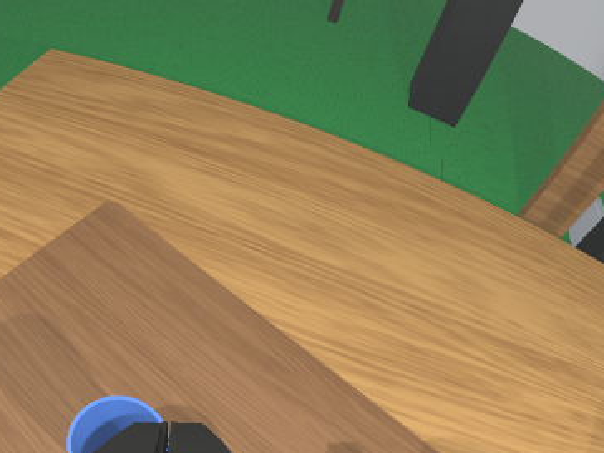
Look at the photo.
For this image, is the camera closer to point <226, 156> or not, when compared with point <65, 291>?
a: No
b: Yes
a
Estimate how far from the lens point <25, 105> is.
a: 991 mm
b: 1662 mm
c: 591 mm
c
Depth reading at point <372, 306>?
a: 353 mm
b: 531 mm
b
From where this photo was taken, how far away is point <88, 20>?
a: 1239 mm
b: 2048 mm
b
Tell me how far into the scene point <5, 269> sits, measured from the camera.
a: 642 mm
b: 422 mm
b
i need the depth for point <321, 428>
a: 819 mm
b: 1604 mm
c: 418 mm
c
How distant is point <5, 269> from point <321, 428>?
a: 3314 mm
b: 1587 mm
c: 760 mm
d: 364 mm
d
